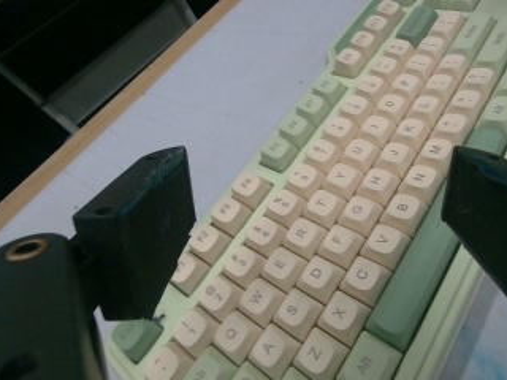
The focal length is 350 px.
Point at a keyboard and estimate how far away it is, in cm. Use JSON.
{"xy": [322, 284], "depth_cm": 15.4}
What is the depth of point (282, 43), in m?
0.355
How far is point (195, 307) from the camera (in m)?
0.168
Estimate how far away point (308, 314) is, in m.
0.149
